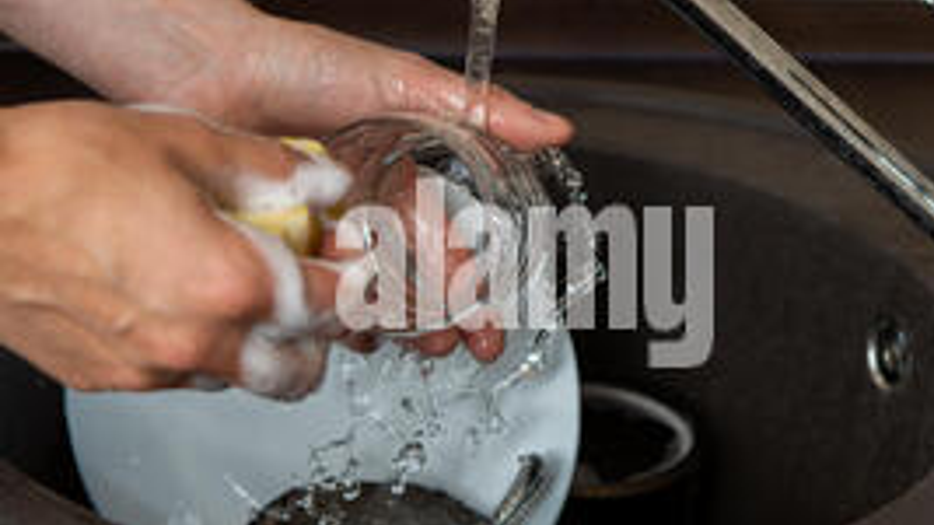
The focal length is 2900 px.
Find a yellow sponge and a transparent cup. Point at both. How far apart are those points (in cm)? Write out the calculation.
Yellow sponge: at (292, 218), depth ≈ 98.4 cm
Transparent cup: at (456, 229), depth ≈ 105.1 cm
Difference across the image ≈ 5.4 cm
Depth difference = 105.1 - 98.4 = 6.7 cm
Distance = sqrt(difference across the image^2 + depth difference^2) = sqrt(5.4^2 + 6.7^2) = 8.6 cm
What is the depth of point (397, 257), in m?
1.023
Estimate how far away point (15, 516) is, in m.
0.947
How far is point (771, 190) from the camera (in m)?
1.228
